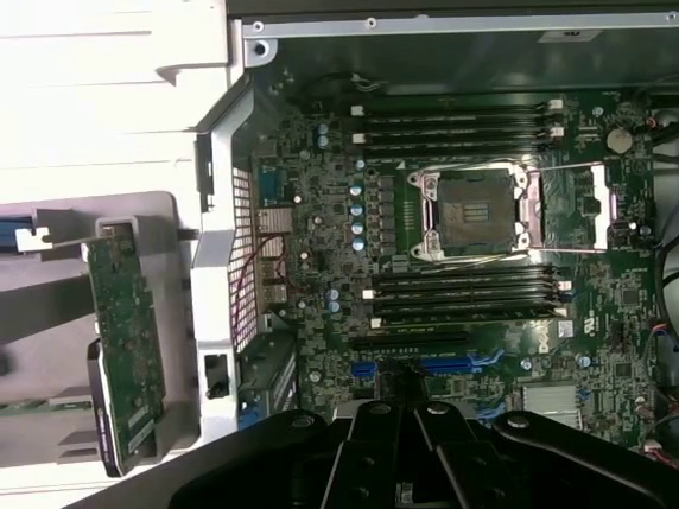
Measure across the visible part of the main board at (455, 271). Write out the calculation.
True span ≈ 23.6 cm
Endpoints: (451, 95), (458, 399)
Span in the image = √((458 − 451)² + (399 − 95)²) = 304 px
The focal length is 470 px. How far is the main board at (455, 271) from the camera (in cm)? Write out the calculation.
Depth = focal length × true span / span in the image = 470 × 23.6 / 304 = 36.5 cm
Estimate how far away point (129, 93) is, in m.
0.368
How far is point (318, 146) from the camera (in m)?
0.354
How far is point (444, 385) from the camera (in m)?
0.363
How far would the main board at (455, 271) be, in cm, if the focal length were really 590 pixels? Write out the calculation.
Depth = focal length × true span / span in the image = 590 × 23.6 / 304 = 45.8 cm
